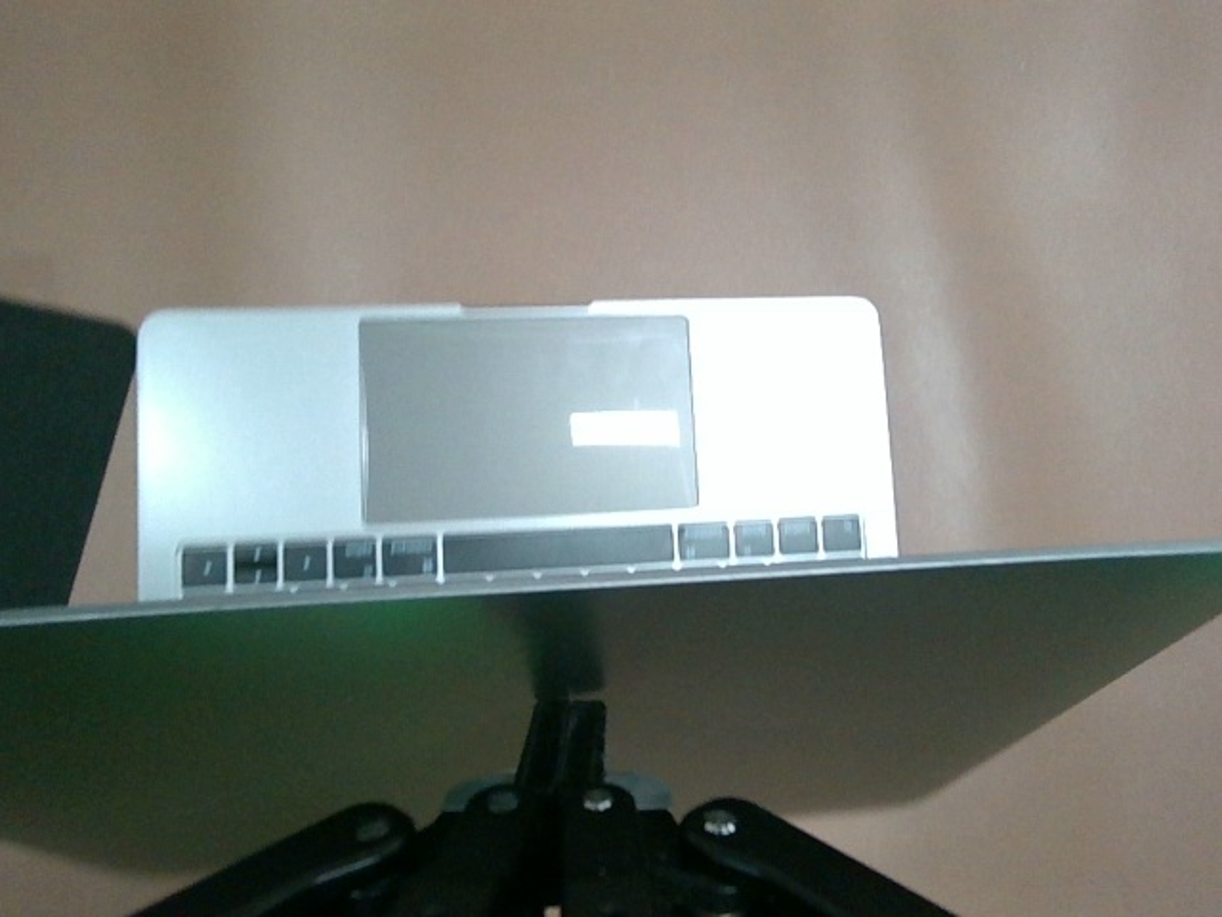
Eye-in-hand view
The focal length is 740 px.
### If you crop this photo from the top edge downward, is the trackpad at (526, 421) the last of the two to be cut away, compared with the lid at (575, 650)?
no

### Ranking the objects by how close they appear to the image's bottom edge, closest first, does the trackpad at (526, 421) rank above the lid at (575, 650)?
no

